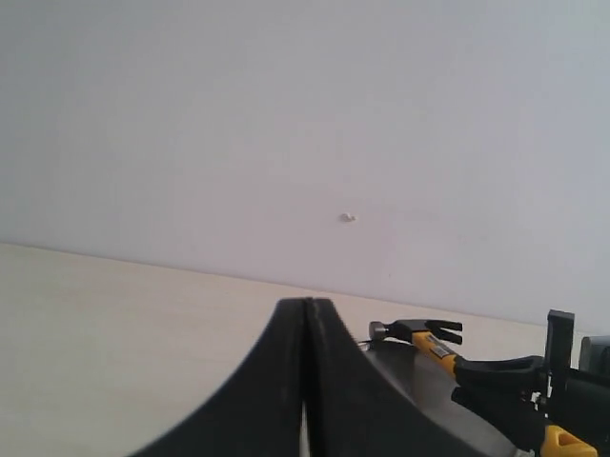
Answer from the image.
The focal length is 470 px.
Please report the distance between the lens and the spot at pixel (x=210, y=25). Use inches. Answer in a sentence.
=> The z-distance from the camera to the spot at pixel (x=210, y=25) is 23.8 inches.
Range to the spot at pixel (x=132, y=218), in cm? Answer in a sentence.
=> In this image, the depth of the spot at pixel (x=132, y=218) is roughly 69.0 centimeters.
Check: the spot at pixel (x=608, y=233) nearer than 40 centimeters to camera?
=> no
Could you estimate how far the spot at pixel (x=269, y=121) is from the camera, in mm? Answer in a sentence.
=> The camera sees the spot at pixel (x=269, y=121) at a depth of 649 millimeters.
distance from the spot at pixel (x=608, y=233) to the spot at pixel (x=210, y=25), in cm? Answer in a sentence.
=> The segment joining the spot at pixel (x=608, y=233) and the spot at pixel (x=210, y=25) has a length of 65.6 centimeters.
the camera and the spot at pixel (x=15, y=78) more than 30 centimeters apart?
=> yes
